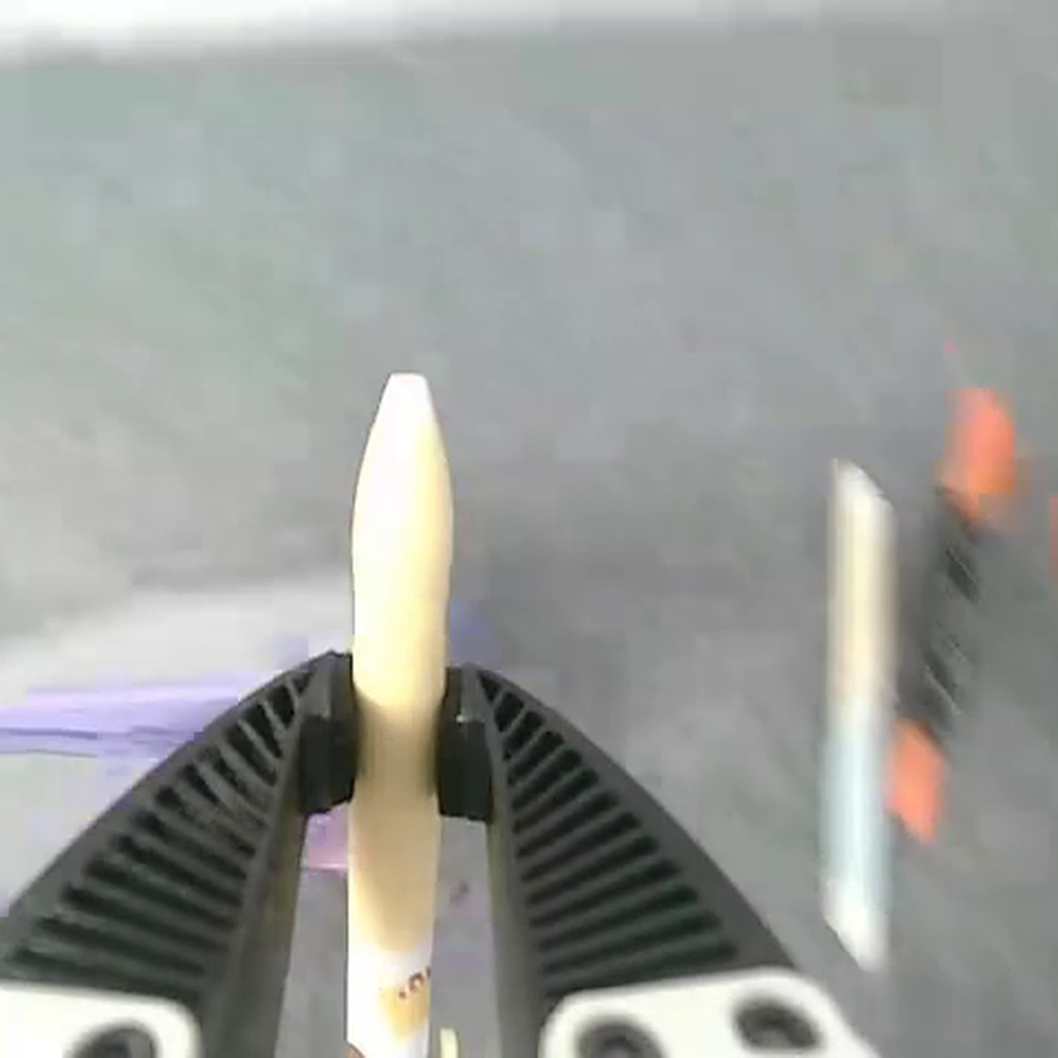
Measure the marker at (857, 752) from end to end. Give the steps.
Real span ≈ 16.2 cm
Endpoints: (854, 957), (862, 472)
Apparent span = √((862 − 854)² + (957 − 472)²) = 485 px
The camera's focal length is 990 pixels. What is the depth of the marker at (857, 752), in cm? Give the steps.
Depth = focal length × real span / apparent span = 990 × 16.2 / 485 = 33.1 cm
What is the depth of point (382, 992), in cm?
13.9
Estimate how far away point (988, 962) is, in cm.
29.5
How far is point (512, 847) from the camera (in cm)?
9.8
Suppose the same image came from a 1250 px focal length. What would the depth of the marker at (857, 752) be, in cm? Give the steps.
Depth = focal length × real span / apparent span = 1250 × 16.2 / 485 = 41.8 cm
